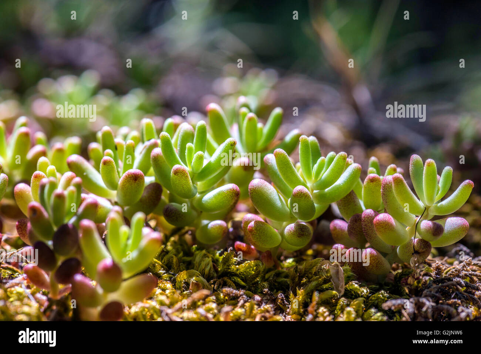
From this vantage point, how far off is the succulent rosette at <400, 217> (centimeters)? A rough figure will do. Estimated at 11 centimeters.
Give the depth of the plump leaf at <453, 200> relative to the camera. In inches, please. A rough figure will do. Somewhere near 4 inches.
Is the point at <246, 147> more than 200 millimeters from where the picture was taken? No
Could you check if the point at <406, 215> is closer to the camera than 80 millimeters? No
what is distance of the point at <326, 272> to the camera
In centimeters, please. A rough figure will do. I'd estimate 11 centimeters.
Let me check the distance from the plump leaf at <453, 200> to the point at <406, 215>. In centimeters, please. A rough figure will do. About 1 centimeter.
